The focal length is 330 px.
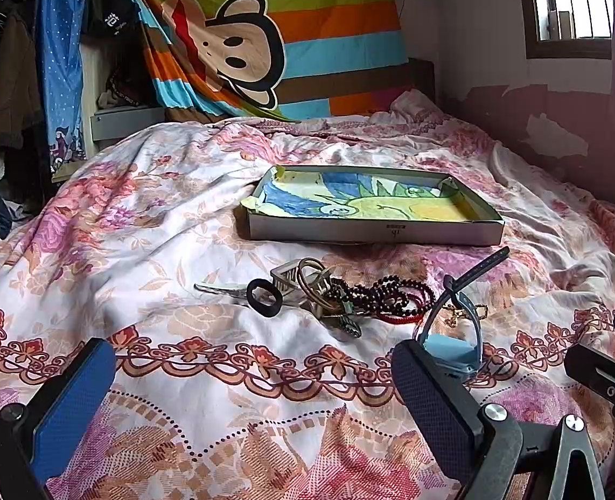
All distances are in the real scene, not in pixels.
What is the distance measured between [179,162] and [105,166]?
0.558ft

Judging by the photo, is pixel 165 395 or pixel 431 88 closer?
pixel 165 395

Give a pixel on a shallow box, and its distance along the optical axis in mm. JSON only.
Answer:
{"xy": [372, 231], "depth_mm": 401}

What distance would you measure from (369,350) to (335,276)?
6.23 inches

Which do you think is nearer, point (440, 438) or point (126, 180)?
point (440, 438)

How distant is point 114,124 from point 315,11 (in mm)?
1246

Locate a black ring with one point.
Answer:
(262, 298)

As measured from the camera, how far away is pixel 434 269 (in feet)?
1.14

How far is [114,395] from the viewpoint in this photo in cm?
14.6

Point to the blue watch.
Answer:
(453, 331)

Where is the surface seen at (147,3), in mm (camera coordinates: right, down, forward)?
(-728, -1229, 1155)

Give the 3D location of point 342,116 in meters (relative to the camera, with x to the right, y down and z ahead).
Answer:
(0.196, -0.682, 1.613)

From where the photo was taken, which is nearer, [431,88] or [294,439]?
[294,439]

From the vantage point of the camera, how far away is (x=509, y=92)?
4.012 feet

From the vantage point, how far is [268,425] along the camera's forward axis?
15.3cm

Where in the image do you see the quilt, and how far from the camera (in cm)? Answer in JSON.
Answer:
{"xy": [162, 250], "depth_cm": 30.1}

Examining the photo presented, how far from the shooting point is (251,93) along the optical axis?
1578 mm

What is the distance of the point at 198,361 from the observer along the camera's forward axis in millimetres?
181

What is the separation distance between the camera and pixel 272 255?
1.250 feet

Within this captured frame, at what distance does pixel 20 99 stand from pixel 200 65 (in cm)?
93.0

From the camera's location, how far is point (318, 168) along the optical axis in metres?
0.62
